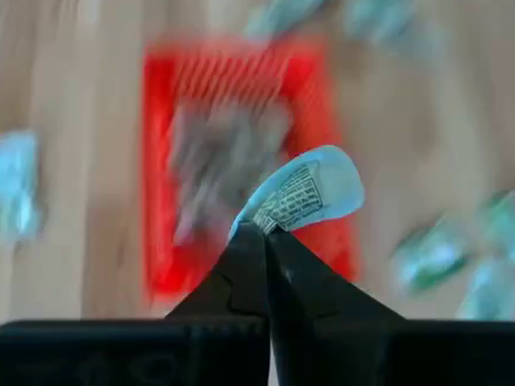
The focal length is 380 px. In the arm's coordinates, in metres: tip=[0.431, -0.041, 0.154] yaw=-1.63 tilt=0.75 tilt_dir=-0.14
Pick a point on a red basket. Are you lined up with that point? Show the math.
Red basket: pixel (207, 71)
Where the gripper would land if lowered vertically: (230, 296)
Gap right in the image ≈ -0.019 m
Gap up in the image ≈ 0.138 m
Image right, in the arm's axes = (cos(yaw), sin(yaw)) = (cos(-1.63), sin(-1.63)) = (-0.059, -0.998)
Image up, in the arm's axes = (-sin(yaw), cos(yaw)) = (0.998, -0.059)
Move = gap right × image right + gap up × image up = -0.019 × (-0.059, -0.998) + 0.138 × (0.998, -0.059) = (0.139, 0.011) m
Target = tip + move = (0.431, -0.041) + (0.139, 0.011) = (0.570, -0.030) m
Distance to move = √(0.139² + 0.011²) = 0.139 m
Lined up (within 0.02 m)? 0.139 ≥ 0.02, so no
